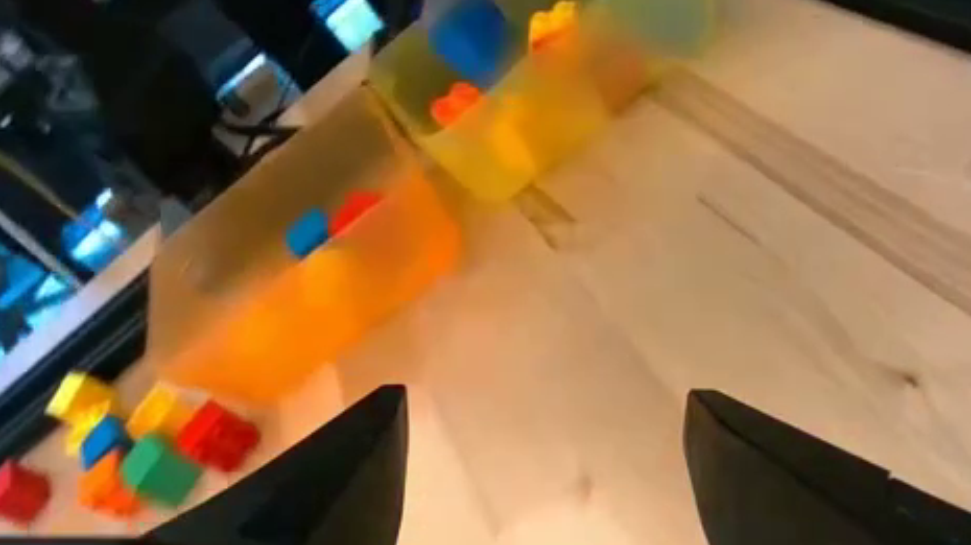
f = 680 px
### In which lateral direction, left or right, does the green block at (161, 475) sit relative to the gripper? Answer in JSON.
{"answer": "left"}

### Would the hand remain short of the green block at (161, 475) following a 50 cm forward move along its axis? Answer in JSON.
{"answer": false}

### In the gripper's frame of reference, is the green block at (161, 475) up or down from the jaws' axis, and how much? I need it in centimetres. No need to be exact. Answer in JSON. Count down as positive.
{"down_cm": 17}

